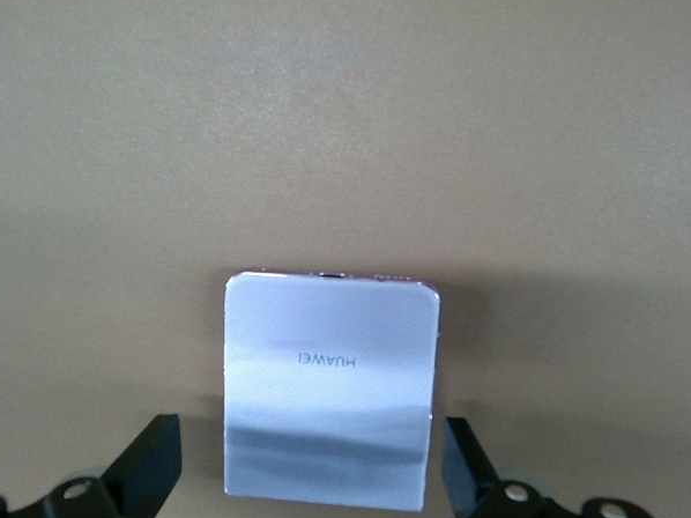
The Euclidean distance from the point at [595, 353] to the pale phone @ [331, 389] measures 10 centimeters.
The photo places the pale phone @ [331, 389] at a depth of 16 centimeters.
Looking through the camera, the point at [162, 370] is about 17 centimeters away.
